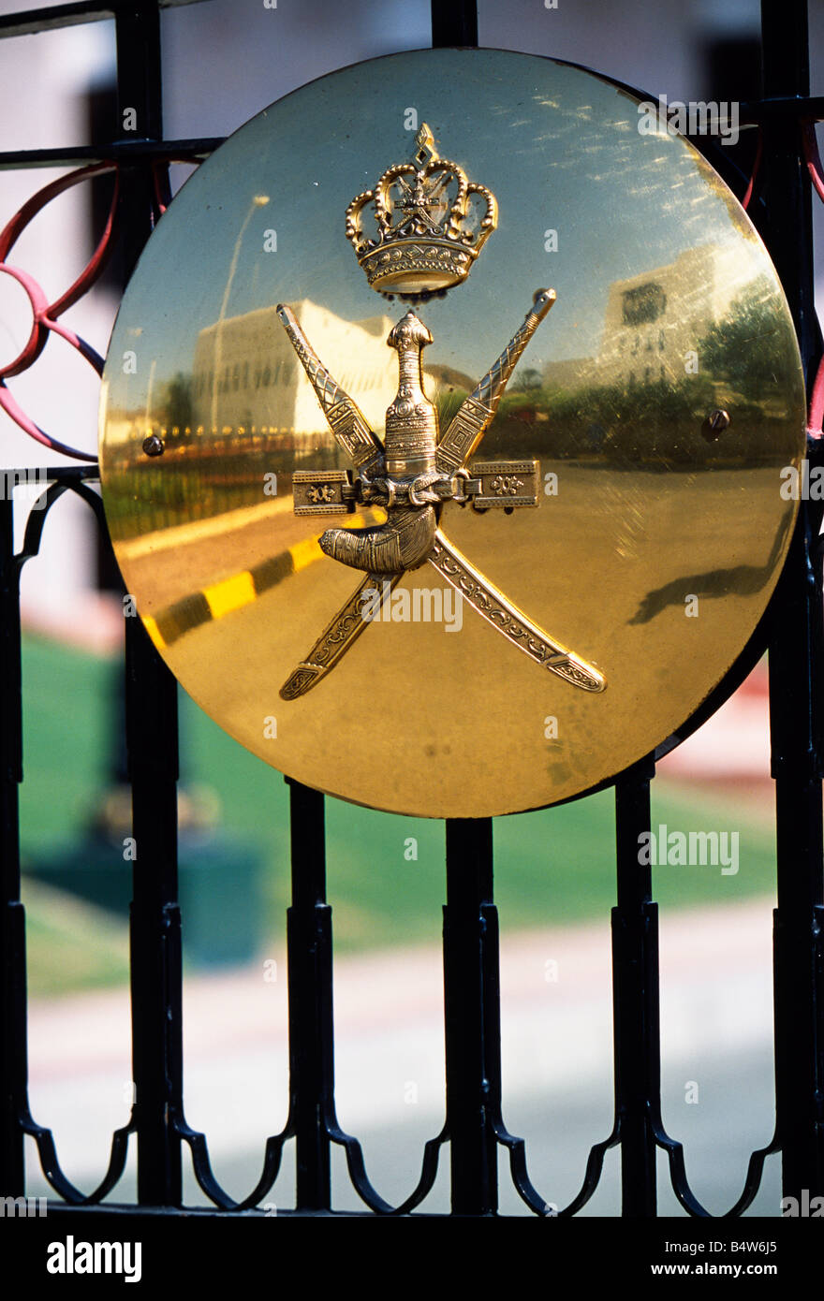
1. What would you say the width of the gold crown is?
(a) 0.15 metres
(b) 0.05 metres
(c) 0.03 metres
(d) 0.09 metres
d
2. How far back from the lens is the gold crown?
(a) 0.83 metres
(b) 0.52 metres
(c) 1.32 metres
c
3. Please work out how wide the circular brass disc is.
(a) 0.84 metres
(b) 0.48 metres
b
